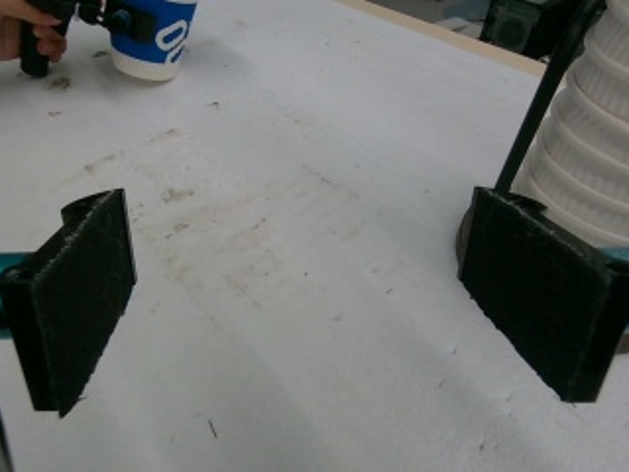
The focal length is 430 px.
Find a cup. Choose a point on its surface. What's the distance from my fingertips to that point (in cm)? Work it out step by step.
Where the fingertips would meet: at (297, 260), depth ~ 11.2 cm
Cup: at (146, 58), depth ~ 36.4 cm
Ahead = object depth - fingertip depth = 36.4 - 11.2 = 25.2 cm
Right of the fingertips ~ -10.8 cm
Down from the fingertips ~ -15.8 cm
Distance = sqrt(ahead**2 + right**2 + down**2) = sqrt(25.2**2 + (-10.8)**2 + (-15.8)**2) = 31.6 cm
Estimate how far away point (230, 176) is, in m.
0.295
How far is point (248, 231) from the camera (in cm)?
25.8
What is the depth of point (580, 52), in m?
0.162
